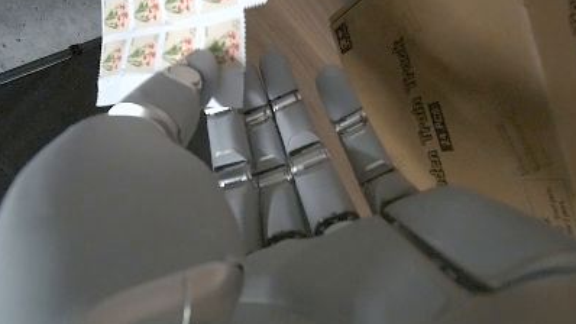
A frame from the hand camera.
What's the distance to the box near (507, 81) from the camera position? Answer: 18.6 centimetres
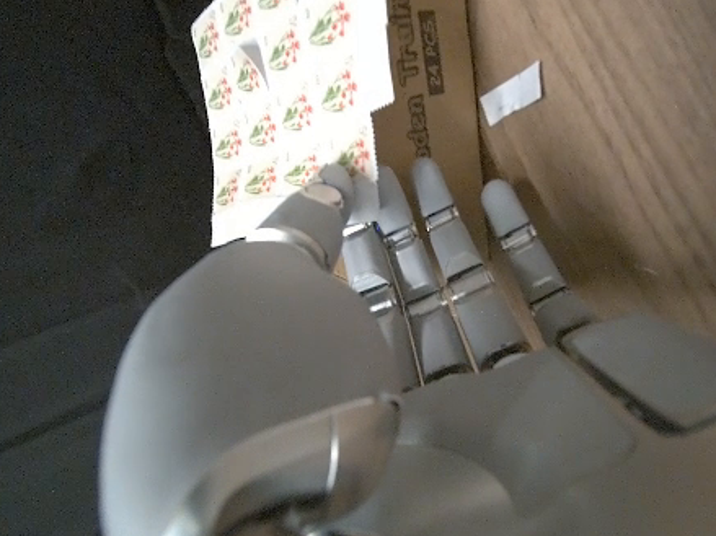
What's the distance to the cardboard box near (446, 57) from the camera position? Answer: 16.8 centimetres
